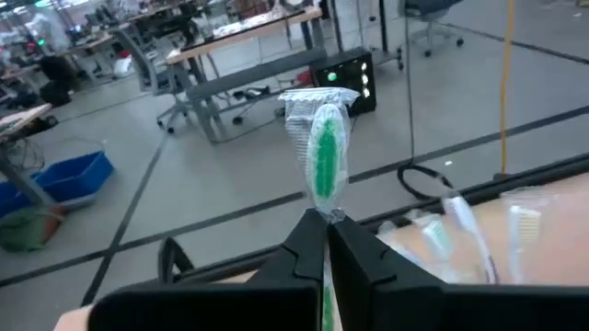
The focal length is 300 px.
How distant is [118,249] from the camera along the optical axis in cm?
187.3

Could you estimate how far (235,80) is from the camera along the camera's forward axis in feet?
7.960

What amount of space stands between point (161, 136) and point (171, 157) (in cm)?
57.5

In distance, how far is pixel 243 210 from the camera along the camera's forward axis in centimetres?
187.4

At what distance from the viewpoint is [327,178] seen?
103 millimetres

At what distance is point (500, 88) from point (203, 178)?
7.795 ft

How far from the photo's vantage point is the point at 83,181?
243.6 centimetres

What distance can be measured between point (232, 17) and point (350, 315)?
121.49 inches

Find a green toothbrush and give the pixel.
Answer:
(324,161)

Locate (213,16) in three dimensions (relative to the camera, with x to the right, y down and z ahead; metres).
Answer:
(-0.785, -1.443, 2.804)

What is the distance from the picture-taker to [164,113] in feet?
11.311

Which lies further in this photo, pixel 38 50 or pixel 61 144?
pixel 38 50

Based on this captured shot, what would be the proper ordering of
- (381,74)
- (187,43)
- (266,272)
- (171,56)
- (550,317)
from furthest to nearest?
(381,74) → (187,43) → (171,56) → (266,272) → (550,317)

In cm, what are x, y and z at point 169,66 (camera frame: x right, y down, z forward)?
(-105.6, -84.6, 246.2)

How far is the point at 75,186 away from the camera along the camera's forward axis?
2.431m

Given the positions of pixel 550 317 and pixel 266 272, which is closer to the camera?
pixel 550 317

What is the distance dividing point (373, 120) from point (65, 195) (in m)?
2.594

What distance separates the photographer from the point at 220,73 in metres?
3.101
